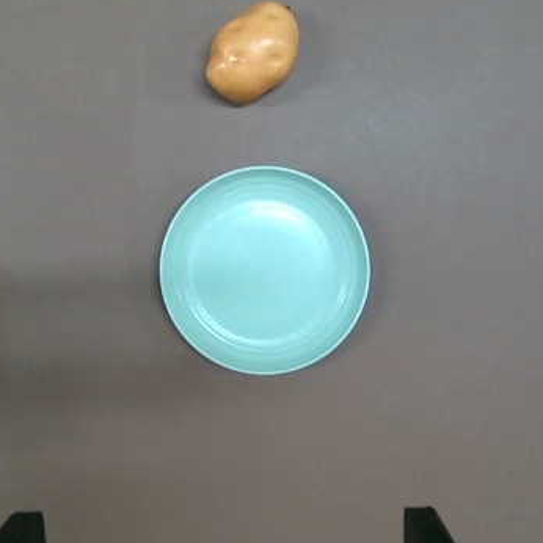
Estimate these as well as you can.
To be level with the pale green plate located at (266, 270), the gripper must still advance 43 centimetres.
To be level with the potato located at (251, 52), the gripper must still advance 38 centimetres.
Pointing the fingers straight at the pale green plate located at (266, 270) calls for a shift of 0 centimetres to the right and 2 centimetres up.
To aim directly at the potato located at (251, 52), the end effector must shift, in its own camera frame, up.
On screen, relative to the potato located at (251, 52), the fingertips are lower.
